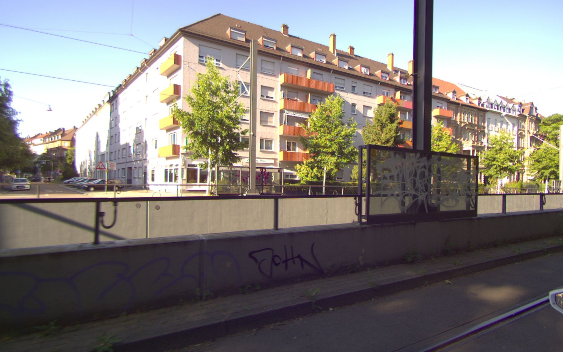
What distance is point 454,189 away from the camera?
546 cm

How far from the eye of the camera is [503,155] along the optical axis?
39.9 metres

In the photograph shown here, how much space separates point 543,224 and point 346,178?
31.8 metres

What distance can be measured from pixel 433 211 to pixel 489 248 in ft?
7.17

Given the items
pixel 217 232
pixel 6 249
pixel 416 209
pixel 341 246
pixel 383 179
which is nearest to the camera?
pixel 341 246

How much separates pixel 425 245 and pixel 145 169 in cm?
3753

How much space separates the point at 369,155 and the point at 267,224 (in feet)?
81.7

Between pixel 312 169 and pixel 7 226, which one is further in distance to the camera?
pixel 312 169

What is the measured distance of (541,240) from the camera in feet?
24.3

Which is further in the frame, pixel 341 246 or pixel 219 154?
pixel 219 154

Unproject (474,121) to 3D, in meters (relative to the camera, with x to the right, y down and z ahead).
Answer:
(36.32, -10.43, 55.00)

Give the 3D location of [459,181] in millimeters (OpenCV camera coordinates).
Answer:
(3387, 59, 5545)

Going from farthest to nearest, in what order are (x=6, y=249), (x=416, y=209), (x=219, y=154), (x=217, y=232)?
(x=219, y=154) → (x=217, y=232) → (x=6, y=249) → (x=416, y=209)

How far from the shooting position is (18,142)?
42.0 metres

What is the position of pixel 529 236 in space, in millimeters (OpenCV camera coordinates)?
(6010, 1373, 7072)

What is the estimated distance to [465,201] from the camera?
5.52 m

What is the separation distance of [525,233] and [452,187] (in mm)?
3358

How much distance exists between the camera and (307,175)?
30.3 meters

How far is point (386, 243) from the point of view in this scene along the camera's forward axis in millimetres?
4573

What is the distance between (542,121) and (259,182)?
263ft

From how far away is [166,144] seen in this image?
102 ft

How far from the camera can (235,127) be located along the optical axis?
20.3 meters
